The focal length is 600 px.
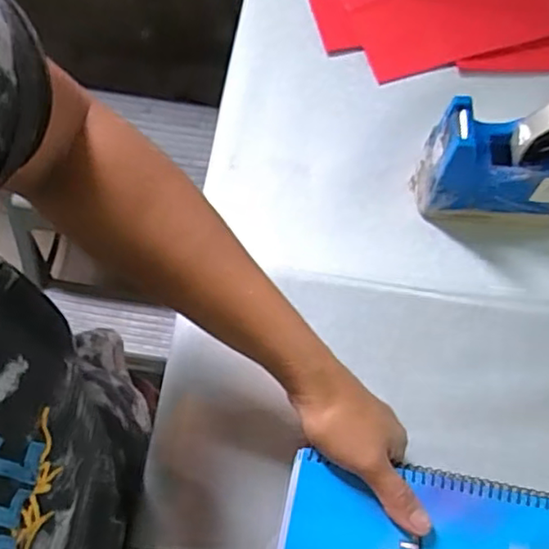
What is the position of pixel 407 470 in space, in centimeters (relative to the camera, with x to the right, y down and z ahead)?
(8.7, 13.0, 37.6)

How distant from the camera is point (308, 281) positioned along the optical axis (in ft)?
1.660

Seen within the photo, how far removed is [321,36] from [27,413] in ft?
1.632

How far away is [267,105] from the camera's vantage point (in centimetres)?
58.4

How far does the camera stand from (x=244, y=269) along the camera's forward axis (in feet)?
1.193

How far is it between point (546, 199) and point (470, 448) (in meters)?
0.210

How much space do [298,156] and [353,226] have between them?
0.083 m

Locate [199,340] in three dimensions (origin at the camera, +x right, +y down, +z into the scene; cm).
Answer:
(-5.7, 5.4, 45.7)

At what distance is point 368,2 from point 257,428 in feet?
1.413

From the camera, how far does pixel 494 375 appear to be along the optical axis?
470 mm

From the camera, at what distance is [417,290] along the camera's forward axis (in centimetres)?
50.1

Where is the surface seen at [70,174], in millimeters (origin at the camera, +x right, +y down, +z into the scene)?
(-111, -50, 349)

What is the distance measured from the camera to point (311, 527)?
35.9 centimetres

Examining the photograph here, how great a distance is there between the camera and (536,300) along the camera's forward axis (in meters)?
0.497

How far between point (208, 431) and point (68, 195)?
196 mm

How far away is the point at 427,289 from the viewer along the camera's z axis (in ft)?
1.647

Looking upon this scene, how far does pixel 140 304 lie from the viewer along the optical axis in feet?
3.846
